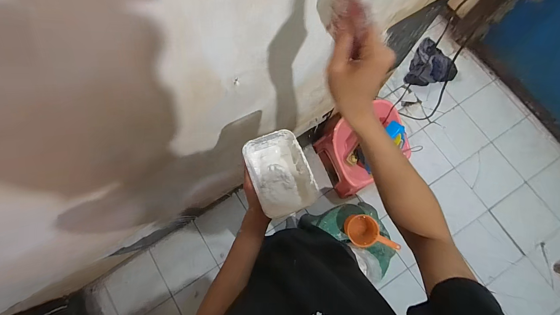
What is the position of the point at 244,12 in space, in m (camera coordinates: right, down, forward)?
(-0.050, -0.206, 0.362)

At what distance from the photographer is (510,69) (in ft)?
5.070

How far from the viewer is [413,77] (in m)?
1.632

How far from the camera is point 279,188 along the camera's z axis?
1.842ft

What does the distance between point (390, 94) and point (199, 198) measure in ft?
4.263

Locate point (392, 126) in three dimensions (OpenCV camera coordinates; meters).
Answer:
(0.453, -0.125, 1.030)

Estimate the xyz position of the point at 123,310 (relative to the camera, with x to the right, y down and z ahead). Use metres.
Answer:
(-0.830, 0.812, 1.352)

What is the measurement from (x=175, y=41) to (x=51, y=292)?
1.401 meters

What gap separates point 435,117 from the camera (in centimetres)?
158.7

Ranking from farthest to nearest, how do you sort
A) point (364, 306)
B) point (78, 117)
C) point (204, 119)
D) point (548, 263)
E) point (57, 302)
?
1. point (548, 263)
2. point (57, 302)
3. point (204, 119)
4. point (78, 117)
5. point (364, 306)

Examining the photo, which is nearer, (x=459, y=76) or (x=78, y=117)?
(x=78, y=117)

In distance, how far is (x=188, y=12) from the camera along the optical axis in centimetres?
31.3

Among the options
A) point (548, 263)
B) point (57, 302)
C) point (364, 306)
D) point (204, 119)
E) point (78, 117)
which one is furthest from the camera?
point (548, 263)

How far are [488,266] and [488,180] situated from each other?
1.716 ft

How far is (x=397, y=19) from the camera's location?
689mm

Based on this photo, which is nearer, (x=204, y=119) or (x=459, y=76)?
(x=204, y=119)

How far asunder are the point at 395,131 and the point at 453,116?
81.4cm

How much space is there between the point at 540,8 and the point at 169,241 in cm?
233.3

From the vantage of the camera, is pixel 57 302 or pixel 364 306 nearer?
pixel 364 306

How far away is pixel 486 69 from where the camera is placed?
161.8 cm

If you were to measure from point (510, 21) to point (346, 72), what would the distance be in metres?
1.802

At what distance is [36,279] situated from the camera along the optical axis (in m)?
0.874

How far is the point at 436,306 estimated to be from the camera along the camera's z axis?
0.327 meters
